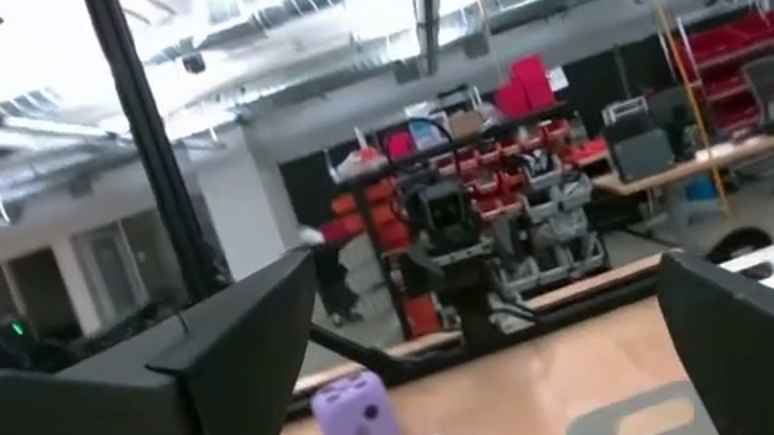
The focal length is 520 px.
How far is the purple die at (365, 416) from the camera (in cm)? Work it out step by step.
True span ≈ 8.0 cm
Opposite edges: (323, 434), (391, 406)
Span in the image = √((391 − 323)² + (434 − 406)²) = 74 px
Distance = focal length × true span ÷ span in the image = 520 × 8.0 ÷ 74 = 56.2 cm
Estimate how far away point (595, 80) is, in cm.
494.7
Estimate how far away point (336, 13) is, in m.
4.552
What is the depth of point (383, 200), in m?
2.821
